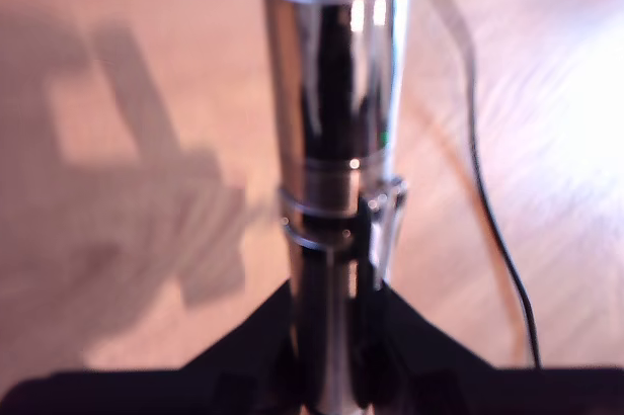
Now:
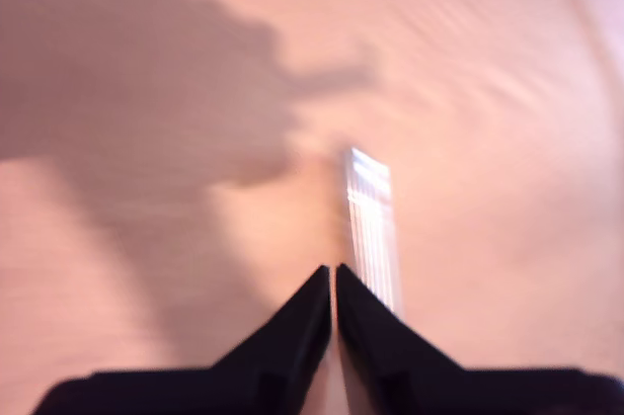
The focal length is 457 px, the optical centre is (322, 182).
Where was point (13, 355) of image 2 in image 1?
out of view
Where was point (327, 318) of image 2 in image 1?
on the gripper
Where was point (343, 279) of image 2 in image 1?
on the gripper
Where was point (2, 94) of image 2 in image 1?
out of view
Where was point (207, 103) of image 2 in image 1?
out of view
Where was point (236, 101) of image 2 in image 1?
out of view
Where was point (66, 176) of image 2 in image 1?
out of view
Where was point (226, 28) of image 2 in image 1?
out of view
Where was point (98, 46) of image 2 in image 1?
out of view
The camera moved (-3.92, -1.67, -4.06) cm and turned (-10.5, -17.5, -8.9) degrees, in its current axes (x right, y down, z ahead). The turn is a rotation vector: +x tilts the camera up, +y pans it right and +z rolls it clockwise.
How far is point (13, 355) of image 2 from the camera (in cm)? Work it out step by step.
Same point in image 1: out of view, so can't triangulate
Depth ≈ 21.7 cm
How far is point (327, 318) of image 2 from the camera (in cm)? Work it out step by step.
Same point in image 1: it moves with the camera, so can't triangulate
Depth ≈ 11.3 cm
